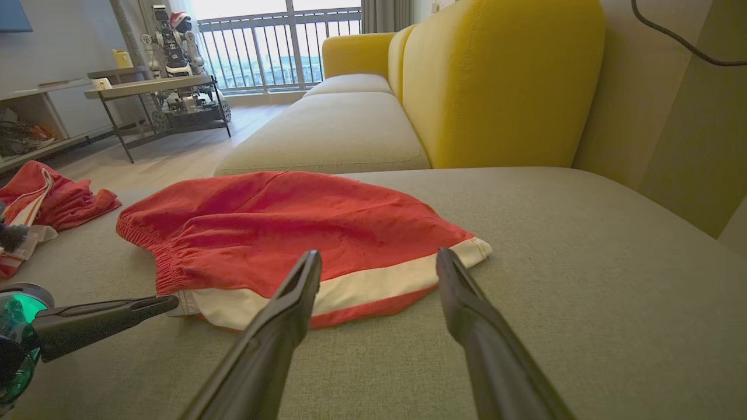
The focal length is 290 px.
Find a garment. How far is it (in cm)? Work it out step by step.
Position in the image: (292, 227)
Edges: (151, 253), (489, 245)
Apparent size = √((489 - 151)² + (253 - 245)²) = 338 px
Actual size ≈ 32.9 cm
Distance = focal length × actual size / apparent size = 290 × 32.9 / 338 = 28.2 cm
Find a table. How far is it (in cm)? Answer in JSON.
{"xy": [156, 85], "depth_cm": 186.3}
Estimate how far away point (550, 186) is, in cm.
44.7
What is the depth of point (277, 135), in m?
0.842
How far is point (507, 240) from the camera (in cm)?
32.0
